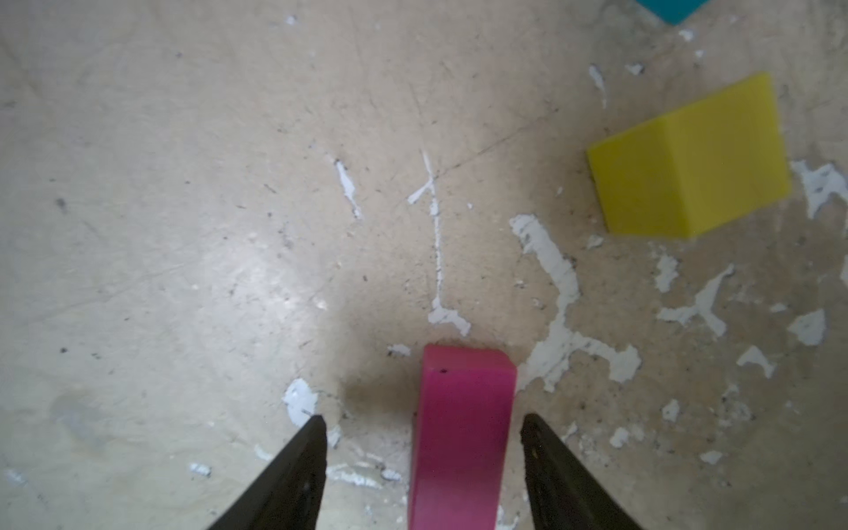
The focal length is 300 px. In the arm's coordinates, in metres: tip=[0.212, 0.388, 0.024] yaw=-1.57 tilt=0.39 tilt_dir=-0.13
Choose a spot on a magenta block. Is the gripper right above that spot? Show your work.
Magenta block: at (460, 435)
Spot straight below the gripper: (420, 434)
Offset right in the image ~ 0.013 m
Offset up in the image ~ -0.001 m
Image right, in the arm's axes = (cos(yaw), sin(yaw)) = (cos(-1.57), sin(-1.57)) = (0.001, -1.000)
Image up, in the arm's axes = (-sin(yaw), cos(yaw)) = (1.000, 0.001)
Move = offset right * image right + offset up * image up = 0.013 * (0.001, -1.000) + (-0.001) * (1.000, 0.001) = (-0.001, -0.013) m
New position = tip + move = (0.212, 0.388) + (-0.001, -0.013) = (0.211, 0.375) m
Length of the move = sqrt((-0.001)**2 + (-0.013)**2) = 0.013 m
Lined up (within 0.02 m)? 0.013 < 0.02, so yes
